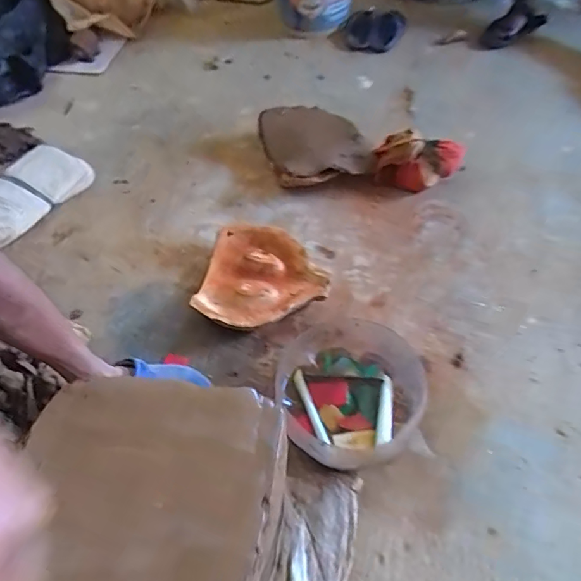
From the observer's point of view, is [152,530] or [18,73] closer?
[152,530]

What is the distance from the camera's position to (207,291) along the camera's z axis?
0.983m

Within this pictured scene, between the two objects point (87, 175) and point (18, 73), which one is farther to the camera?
point (18, 73)

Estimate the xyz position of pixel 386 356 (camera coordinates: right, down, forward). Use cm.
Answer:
(17.4, 12.2, 85.5)

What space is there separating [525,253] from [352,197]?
0.414 metres

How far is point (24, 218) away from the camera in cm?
114.3

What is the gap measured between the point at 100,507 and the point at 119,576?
0.254 ft

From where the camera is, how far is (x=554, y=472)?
29.43 inches

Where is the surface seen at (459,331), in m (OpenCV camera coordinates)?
(0.331, 0.084, 0.925)

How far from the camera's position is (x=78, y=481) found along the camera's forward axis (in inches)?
20.61

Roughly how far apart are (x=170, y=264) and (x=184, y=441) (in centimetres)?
56.8

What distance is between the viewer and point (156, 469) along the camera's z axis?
21.16 inches

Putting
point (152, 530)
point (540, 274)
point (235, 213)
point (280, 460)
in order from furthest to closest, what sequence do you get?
point (235, 213)
point (540, 274)
point (280, 460)
point (152, 530)

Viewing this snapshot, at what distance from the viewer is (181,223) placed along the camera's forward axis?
114.1cm

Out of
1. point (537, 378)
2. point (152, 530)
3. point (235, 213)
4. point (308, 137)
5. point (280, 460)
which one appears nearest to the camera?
point (152, 530)

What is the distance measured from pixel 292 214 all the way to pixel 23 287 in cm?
65.8

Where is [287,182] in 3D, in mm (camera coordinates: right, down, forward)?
(-8, -268, 1202)

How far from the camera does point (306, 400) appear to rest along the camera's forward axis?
811mm

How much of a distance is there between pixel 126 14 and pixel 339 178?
3.397ft

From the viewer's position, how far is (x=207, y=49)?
1.617m

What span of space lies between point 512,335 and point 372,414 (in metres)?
0.340

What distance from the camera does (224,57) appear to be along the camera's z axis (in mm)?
1595

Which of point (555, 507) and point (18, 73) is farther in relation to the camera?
point (18, 73)
